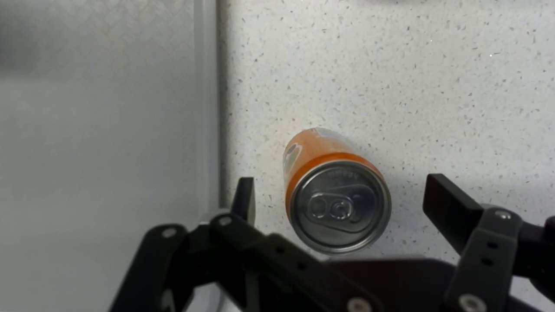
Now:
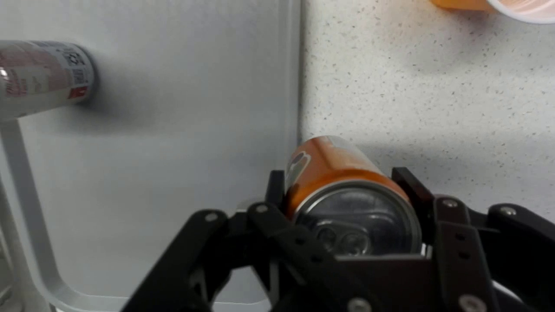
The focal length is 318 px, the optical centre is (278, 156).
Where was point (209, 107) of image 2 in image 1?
[106, 43]
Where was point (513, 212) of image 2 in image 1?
on the gripper
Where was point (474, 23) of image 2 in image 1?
out of view
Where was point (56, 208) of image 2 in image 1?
out of view
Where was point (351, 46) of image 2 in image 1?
out of view
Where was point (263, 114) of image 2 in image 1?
[176, 53]
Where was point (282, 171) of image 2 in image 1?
on the gripper
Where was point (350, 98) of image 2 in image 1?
[285, 33]
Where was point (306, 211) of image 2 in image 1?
moved
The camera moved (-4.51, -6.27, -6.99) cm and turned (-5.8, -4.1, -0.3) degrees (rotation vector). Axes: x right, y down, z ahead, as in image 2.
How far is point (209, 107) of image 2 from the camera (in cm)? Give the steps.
Match in image 1: (106, 43)
Lens distortion: small
Corrected for the turn = (106, 43) rotated by (5.8, 4.1, 0.3) degrees = (129, 9)
Disparity in y = 9 - 107 = -98 px
Pixels from centre = 9 - 156 = -147 px
Depth = (focal length × move down - pixels from centre × move ahead) / disparity = (318 × (-6.27) - (-147) × (-6.99)) / (-98) = (-1993.86 - 1027.53) / (-98) = -3021.39 / (-98) = 30.8 cm
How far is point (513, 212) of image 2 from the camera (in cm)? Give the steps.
Match in image 1: it moves with the camera, so can't triangulate
Depth ≈ 11.6 cm
